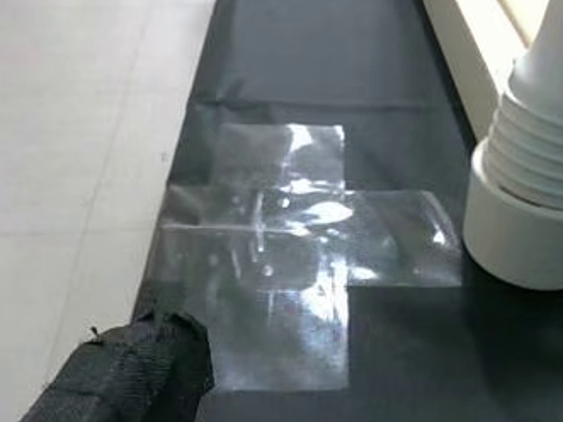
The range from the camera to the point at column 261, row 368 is 21 centimetres.
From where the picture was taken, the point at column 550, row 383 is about 20 centimetres away.
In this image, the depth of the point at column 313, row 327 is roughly 22 centimetres.
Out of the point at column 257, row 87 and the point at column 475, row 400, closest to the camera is the point at column 475, row 400.
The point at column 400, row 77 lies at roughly 36 centimetres from the camera.
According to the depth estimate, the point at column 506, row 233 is 22 centimetres from the camera.
